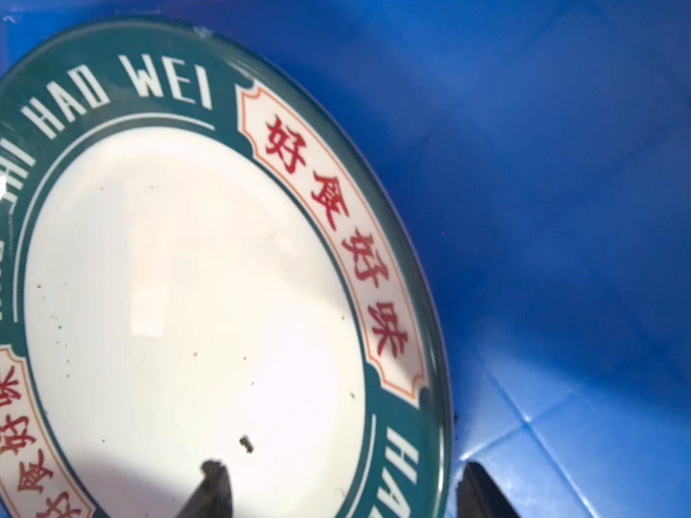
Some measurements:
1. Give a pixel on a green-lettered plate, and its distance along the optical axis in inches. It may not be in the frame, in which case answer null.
x=179, y=303, 5.9 in
